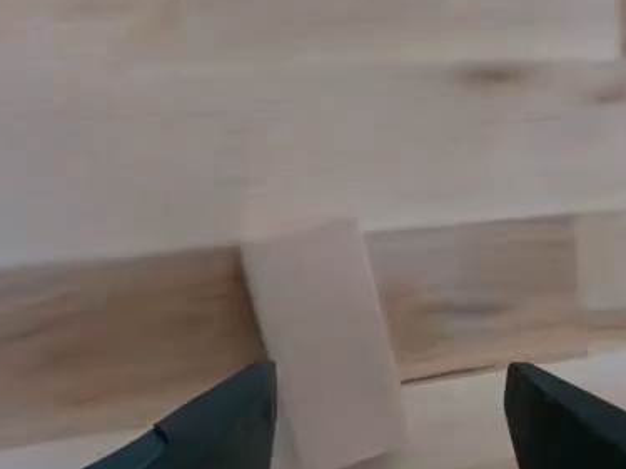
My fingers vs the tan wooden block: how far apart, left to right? It comes to 1.8 cm left.
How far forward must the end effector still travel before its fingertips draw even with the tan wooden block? Approx. 2.9 cm.
